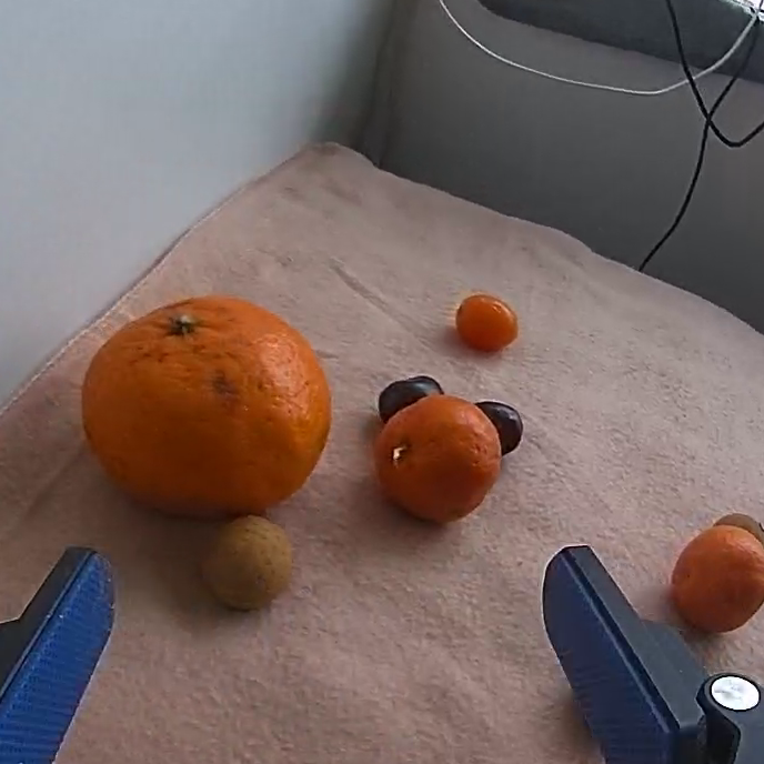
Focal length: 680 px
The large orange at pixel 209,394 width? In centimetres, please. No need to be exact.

The large orange at pixel 209,394 is roughly 7 centimetres across.

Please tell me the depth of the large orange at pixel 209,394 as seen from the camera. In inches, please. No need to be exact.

Measured from the camera, the large orange at pixel 209,394 is 7 inches away.

